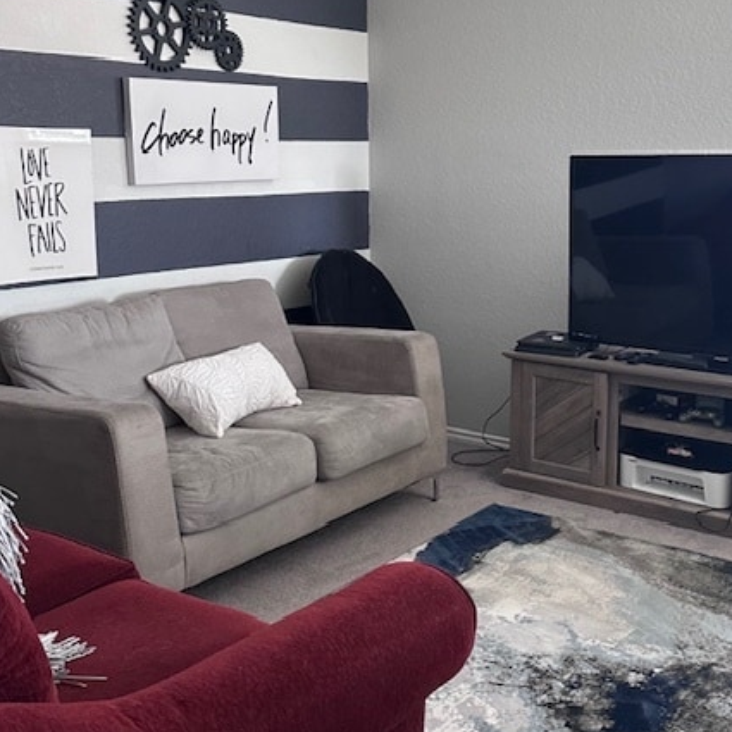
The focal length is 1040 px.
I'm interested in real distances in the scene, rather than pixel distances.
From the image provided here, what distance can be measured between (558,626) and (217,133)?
2.35 metres

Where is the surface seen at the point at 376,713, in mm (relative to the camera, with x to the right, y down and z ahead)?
(15, 470, 1421)

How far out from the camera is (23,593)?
6.83ft

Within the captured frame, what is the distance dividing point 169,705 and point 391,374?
2706 mm

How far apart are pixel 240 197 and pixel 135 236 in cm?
57

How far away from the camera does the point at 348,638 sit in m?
1.44

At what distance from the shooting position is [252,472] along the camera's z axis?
313 cm

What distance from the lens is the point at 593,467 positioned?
3988 millimetres

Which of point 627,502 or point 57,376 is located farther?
point 627,502

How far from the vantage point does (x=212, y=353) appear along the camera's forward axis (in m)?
3.88

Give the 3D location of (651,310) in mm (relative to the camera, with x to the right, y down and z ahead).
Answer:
(1078, -208, 3881)

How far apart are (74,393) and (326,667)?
2110 mm

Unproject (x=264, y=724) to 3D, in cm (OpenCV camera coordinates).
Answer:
(-12, 43, 128)

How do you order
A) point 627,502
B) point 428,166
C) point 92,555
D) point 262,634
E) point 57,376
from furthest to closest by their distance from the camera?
point 428,166
point 627,502
point 57,376
point 92,555
point 262,634

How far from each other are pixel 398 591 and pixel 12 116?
2547mm

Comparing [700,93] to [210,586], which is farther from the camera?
[700,93]

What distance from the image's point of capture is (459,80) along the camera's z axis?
4612 millimetres

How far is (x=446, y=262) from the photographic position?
189 inches

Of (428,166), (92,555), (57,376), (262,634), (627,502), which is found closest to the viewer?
(262,634)

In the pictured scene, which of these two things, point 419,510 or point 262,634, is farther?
point 419,510

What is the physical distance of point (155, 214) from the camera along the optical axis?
13.2 ft

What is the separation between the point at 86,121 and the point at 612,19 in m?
2.09

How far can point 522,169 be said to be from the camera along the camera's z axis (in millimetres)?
4492
